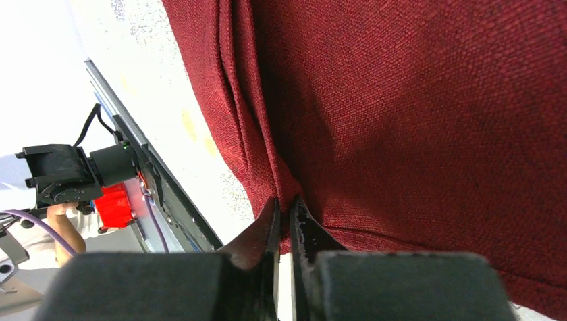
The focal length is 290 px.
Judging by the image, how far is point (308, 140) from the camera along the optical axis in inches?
5.55

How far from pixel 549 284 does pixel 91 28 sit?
0.593 m

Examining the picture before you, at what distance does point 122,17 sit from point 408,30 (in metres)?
0.339

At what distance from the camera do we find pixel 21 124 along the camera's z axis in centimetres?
63.2

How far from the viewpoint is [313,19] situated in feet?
0.372

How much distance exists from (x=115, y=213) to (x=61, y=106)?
1.162 feet

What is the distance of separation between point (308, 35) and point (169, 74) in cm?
19.1

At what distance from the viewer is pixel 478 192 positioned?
0.086m

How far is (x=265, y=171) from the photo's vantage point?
0.141 m

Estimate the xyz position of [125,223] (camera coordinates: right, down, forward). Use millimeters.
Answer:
(-494, 196, 910)

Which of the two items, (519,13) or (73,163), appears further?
(73,163)

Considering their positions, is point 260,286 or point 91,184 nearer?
point 260,286

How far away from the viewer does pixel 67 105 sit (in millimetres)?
669

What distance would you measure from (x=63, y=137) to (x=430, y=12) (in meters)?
0.842

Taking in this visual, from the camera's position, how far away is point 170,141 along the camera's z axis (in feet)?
1.100

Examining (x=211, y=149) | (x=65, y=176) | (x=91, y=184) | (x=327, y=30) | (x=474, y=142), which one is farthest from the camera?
(x=91, y=184)

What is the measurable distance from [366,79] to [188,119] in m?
0.202

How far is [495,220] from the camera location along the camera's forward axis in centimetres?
8.5

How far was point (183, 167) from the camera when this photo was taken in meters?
0.329

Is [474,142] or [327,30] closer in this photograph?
[474,142]

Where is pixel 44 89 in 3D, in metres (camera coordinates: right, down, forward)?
(-0.508, -0.151, 0.622)

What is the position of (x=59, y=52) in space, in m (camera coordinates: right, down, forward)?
(-0.459, -0.222, 0.602)

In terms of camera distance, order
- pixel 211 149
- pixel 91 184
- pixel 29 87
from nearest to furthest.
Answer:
pixel 211 149 < pixel 91 184 < pixel 29 87
